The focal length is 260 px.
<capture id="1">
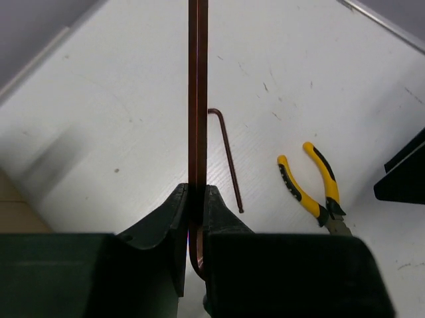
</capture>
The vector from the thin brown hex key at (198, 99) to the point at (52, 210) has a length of 33.4 cm.
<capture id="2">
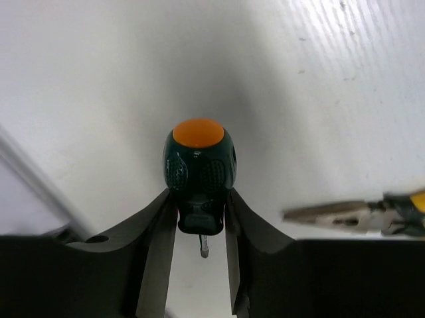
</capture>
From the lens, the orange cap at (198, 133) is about 10.9 cm away.
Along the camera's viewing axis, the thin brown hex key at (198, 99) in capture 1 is 11.9 cm out.
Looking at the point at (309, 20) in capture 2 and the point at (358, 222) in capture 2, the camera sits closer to the point at (309, 20) in capture 2.
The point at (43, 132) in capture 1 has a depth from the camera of 38.4 cm.
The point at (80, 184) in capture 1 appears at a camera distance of 36.1 cm.
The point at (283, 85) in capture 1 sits 35.3 cm from the camera.
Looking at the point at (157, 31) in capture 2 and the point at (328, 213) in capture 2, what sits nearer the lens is the point at (157, 31) in capture 2.
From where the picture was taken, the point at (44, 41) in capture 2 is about 16.4 cm away.
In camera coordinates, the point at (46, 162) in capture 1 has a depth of 37.4 cm.
